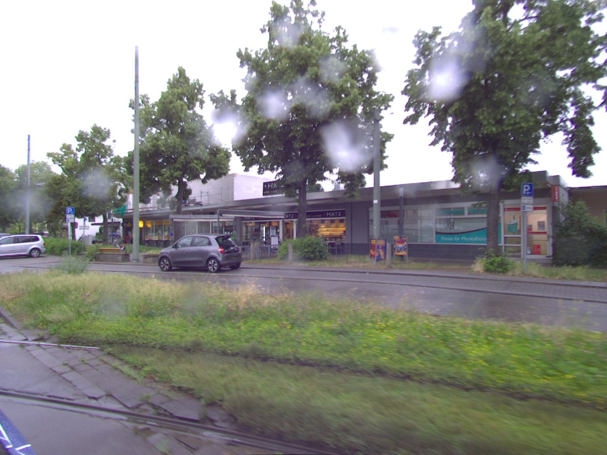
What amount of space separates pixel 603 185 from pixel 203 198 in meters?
27.9

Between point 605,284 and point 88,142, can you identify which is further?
point 88,142

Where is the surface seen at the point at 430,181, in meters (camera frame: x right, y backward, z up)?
(6.31, -19.12, 2.22)

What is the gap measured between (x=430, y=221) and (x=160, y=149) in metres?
16.3

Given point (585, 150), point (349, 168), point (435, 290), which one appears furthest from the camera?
point (349, 168)

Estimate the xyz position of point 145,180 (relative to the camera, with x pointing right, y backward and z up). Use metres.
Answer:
(-10.13, -24.02, 2.93)

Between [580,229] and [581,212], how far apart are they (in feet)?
2.18

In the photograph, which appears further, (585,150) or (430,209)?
(430,209)

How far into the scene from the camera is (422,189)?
19.4 metres

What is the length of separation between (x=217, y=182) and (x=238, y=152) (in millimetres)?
10611

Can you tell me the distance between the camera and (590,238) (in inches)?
604

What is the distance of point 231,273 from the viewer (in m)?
14.7

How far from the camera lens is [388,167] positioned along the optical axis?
59.9 ft

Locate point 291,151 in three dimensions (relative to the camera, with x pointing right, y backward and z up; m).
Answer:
(-0.57, -17.88, 3.49)

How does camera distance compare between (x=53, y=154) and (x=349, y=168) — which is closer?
(x=349, y=168)

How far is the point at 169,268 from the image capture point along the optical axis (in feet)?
51.3

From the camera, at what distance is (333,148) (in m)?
16.7

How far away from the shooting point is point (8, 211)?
51959 millimetres

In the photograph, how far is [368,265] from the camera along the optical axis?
1603 cm

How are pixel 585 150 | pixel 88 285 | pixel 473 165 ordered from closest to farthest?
pixel 88 285
pixel 473 165
pixel 585 150

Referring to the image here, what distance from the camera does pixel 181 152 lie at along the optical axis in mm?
24492

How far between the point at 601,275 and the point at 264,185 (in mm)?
25555

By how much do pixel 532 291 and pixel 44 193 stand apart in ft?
140
